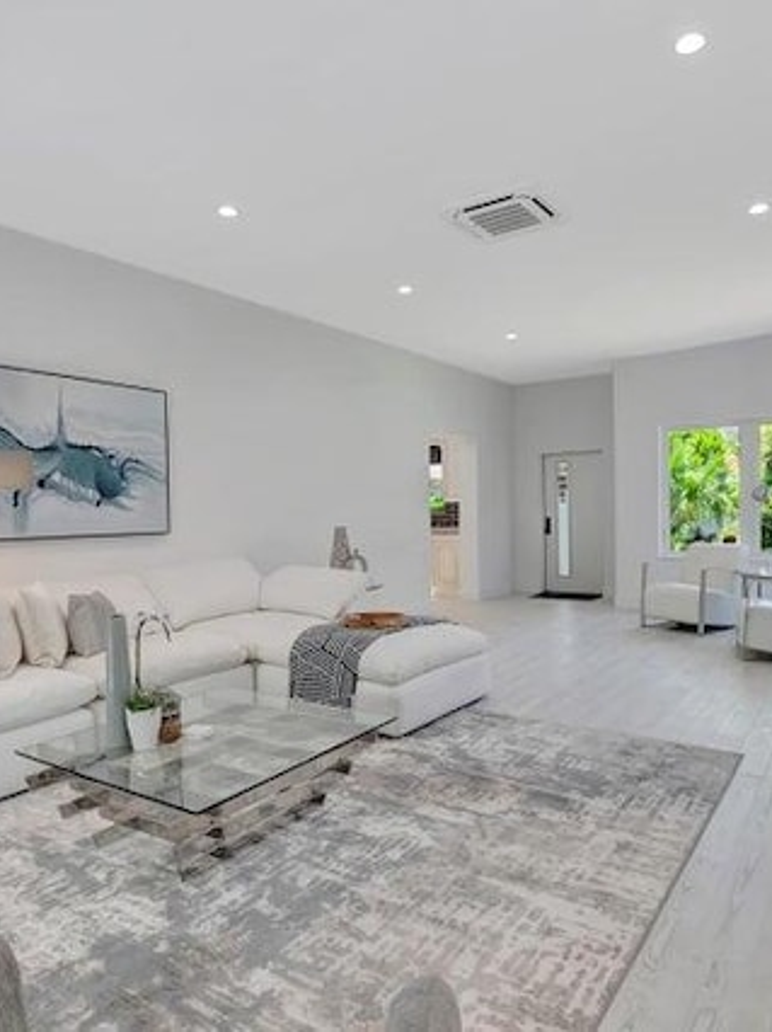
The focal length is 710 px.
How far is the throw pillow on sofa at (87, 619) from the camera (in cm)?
373.8
